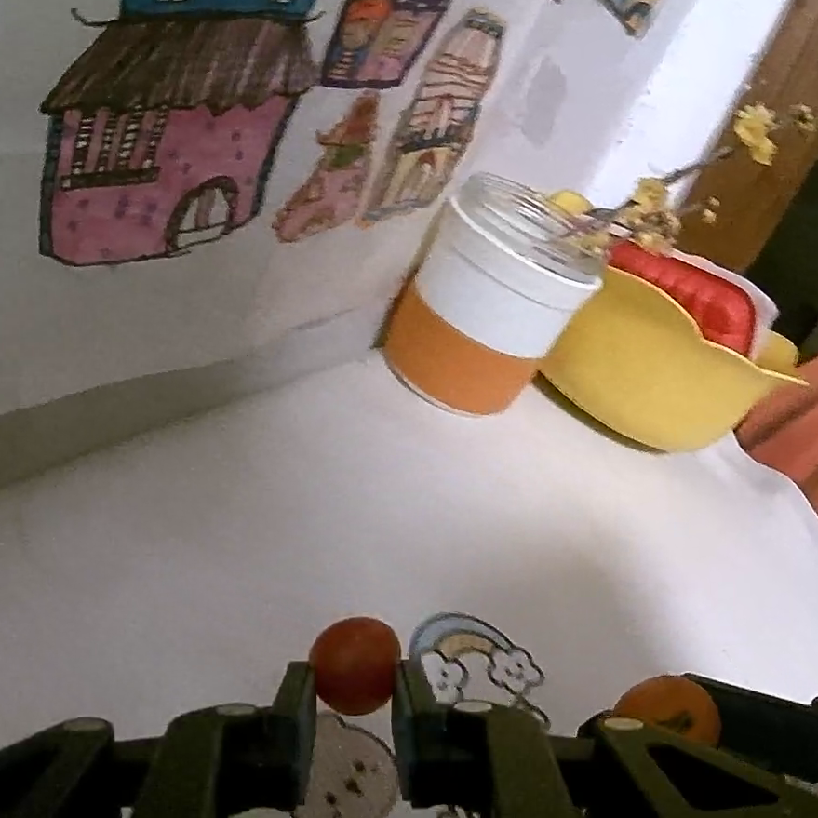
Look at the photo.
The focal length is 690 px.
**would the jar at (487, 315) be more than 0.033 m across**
Yes

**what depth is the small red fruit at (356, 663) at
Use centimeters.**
Somewhere near 15.7 cm.

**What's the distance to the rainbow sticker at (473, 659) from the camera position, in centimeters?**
Close to 23.2 cm.

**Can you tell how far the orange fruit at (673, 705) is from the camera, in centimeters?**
The camera is 15.4 cm from the orange fruit at (673, 705).

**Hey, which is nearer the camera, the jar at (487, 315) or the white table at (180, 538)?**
Should be the white table.

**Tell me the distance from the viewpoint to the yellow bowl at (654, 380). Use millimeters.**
The yellow bowl at (654, 380) sits about 355 mm away.

